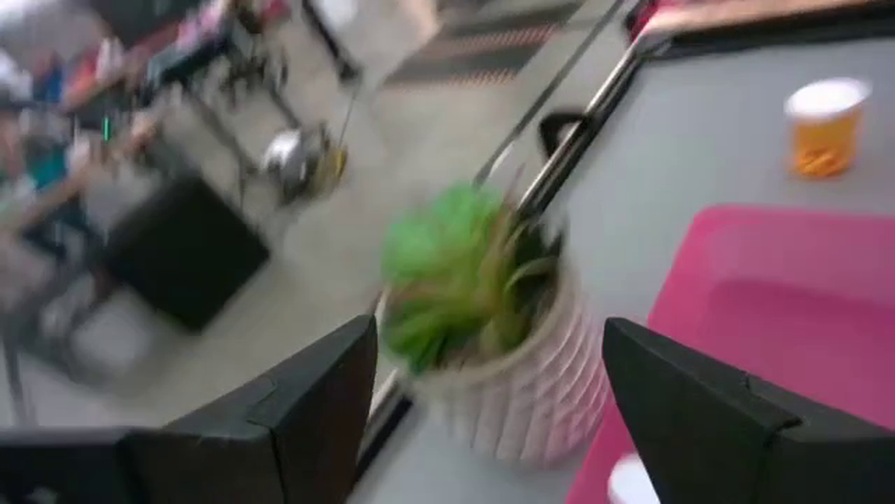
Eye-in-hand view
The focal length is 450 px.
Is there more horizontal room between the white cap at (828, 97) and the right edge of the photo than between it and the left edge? no
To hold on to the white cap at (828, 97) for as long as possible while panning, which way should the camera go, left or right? right
